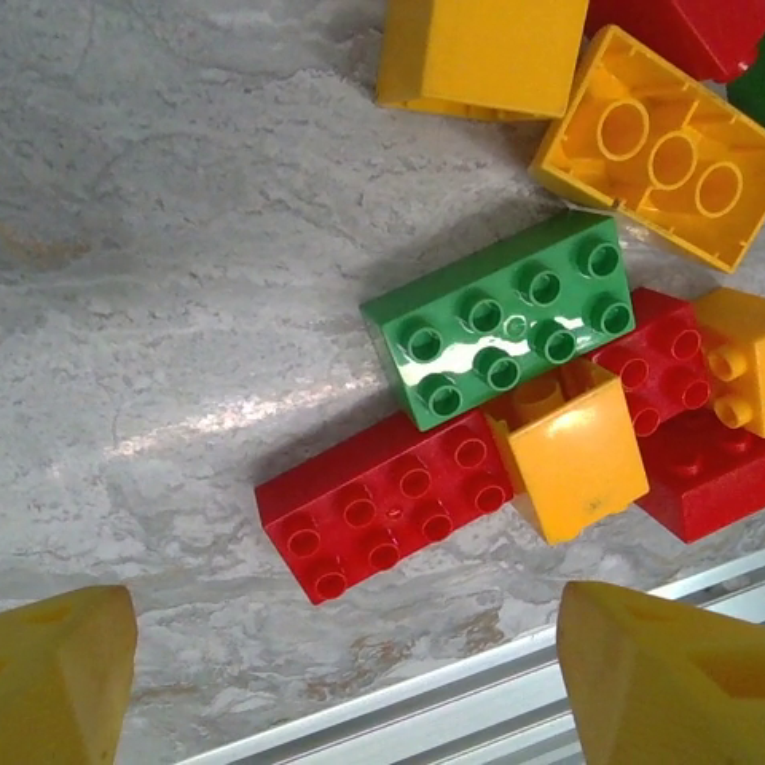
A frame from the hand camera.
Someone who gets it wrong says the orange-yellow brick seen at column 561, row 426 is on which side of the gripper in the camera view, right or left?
Left
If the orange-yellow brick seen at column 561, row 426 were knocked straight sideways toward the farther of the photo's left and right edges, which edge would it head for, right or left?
Left
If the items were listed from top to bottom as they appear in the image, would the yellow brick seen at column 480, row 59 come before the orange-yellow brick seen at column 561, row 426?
Yes
